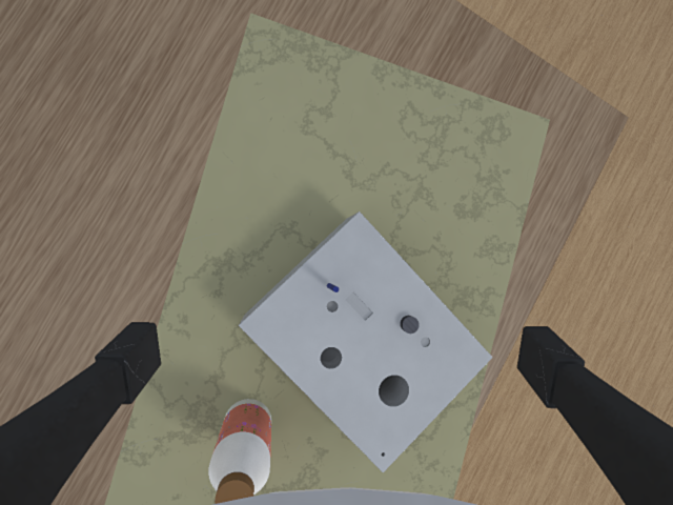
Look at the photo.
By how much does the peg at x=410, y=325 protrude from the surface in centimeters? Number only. 0.9
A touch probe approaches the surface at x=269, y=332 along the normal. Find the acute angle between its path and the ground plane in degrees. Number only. 90
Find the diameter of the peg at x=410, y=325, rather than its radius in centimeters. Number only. 1.7
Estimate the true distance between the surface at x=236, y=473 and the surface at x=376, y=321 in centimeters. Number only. 18.5
